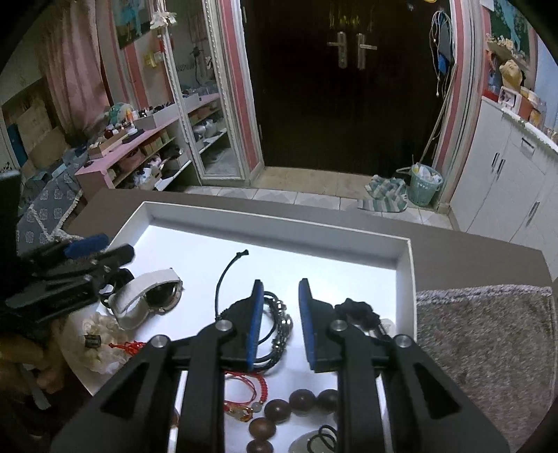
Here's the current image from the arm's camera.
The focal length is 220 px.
The white tray seen at 405,258 is at a depth of 17.8 centimeters.
Comparing how far the spot at pixel 382,120 and the spot at pixel 361,224 are from the camera, the farther is the spot at pixel 382,120.
The estimated distance from the spot at pixel 243,241 to the white tray seen at 405,258 is 17.1 centimeters.
Along the camera's viewing axis, the spot at pixel 243,241 is 23.9 centimeters out.
The depth of the spot at pixel 193,85 is 139.9 centimeters.
